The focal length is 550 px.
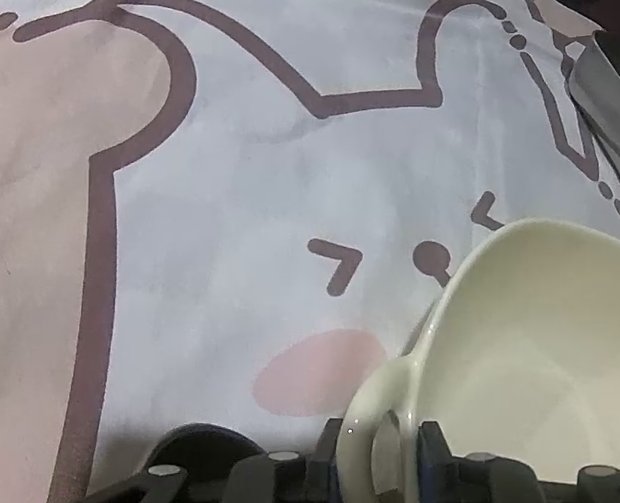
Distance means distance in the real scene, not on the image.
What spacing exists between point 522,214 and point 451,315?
0.12 meters

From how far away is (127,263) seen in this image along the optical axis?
187mm

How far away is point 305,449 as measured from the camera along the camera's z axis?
175mm

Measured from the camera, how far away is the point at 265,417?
17.6cm

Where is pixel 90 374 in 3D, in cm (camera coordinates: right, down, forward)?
(-7.2, 3.8, 16.5)

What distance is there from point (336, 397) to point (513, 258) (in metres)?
0.08

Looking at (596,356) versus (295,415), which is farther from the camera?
(596,356)

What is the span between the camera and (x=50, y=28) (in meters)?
0.22

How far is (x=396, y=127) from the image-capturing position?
0.26 metres

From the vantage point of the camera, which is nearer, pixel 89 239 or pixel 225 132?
pixel 89 239

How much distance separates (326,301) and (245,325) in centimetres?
3.3

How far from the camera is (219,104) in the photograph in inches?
9.13

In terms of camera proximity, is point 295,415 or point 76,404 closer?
point 76,404

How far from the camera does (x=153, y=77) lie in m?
0.23

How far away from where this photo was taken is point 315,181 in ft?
0.75

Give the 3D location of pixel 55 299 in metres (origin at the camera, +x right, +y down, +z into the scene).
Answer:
(-0.087, 0.014, 0.173)

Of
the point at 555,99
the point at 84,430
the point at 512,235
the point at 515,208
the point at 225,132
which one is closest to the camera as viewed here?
the point at 84,430

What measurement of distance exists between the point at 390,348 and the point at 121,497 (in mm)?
134

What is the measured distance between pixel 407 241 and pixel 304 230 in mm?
45

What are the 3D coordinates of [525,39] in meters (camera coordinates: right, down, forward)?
(0.144, -0.151, 0.341)

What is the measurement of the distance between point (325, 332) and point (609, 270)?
11.6cm

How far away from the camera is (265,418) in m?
0.18

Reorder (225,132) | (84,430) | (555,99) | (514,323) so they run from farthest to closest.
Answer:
1. (555,99)
2. (225,132)
3. (514,323)
4. (84,430)
